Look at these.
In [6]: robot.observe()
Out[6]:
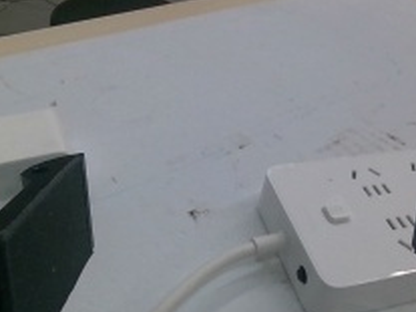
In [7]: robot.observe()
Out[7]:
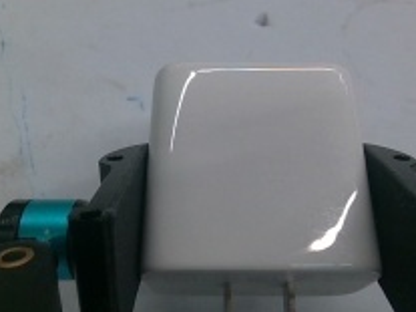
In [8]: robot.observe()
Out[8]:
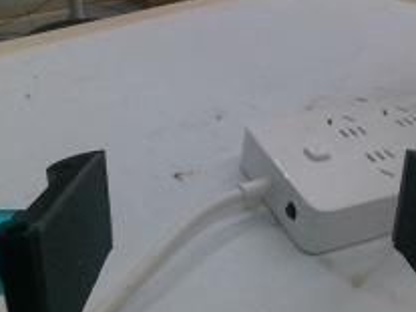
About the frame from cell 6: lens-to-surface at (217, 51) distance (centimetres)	43.2
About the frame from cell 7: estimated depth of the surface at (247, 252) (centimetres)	7.3
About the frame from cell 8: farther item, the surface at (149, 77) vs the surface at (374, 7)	surface at (374, 7)
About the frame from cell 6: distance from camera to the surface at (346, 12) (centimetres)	54.3
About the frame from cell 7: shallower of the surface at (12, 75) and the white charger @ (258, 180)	white charger @ (258, 180)
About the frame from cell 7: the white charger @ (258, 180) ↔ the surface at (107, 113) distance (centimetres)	7.6
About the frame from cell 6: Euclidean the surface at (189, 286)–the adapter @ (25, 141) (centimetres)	13.3
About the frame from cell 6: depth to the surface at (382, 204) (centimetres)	24.1
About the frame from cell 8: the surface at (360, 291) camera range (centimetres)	20.0
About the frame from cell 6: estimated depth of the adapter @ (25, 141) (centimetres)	26.1
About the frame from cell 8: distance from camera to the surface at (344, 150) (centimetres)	24.3
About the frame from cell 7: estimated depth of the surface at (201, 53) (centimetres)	15.4
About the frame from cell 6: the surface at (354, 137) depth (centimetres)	33.8
